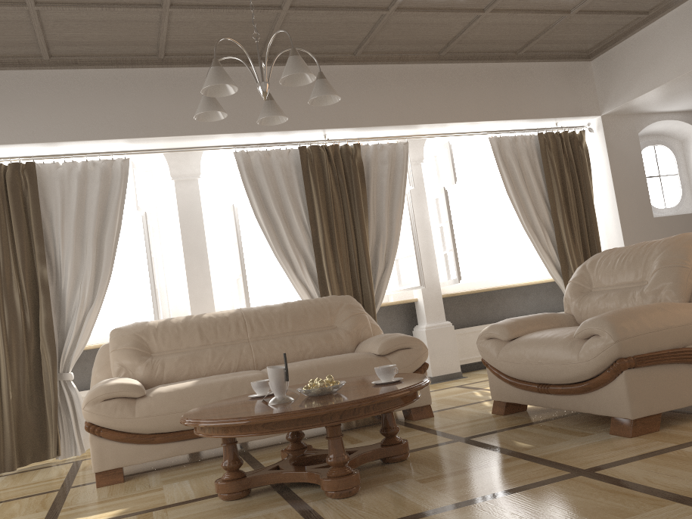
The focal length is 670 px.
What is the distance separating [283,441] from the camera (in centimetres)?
427

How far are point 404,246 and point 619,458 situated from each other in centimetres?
418

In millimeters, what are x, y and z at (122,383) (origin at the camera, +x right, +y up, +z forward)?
(-1267, -700, 3825)

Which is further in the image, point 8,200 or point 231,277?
point 231,277

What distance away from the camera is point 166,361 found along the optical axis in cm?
437

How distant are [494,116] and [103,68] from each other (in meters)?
3.36

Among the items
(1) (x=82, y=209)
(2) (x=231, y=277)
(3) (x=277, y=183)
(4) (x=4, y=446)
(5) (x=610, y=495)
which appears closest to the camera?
(5) (x=610, y=495)

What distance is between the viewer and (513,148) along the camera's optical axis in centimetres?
638

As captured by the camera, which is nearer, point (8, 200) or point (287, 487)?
point (287, 487)

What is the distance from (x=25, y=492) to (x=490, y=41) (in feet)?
16.0

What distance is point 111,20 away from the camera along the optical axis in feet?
14.8

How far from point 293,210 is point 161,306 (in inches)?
59.7

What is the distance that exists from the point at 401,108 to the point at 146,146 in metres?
2.17

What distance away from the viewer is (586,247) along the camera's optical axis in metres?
6.42

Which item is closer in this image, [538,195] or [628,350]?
[628,350]

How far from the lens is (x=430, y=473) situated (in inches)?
114

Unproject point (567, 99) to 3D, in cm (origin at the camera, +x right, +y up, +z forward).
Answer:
(214, 154, 642)

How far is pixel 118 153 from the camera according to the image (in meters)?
5.21

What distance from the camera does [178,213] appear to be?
18.8 feet

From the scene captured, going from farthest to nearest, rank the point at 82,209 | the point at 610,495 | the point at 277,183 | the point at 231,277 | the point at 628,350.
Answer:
the point at 231,277 > the point at 277,183 > the point at 82,209 > the point at 628,350 > the point at 610,495

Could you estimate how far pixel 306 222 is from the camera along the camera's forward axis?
5.66 metres

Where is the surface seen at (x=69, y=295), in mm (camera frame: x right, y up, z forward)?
(-2062, -268, 5045)

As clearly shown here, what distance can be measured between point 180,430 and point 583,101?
16.0 feet
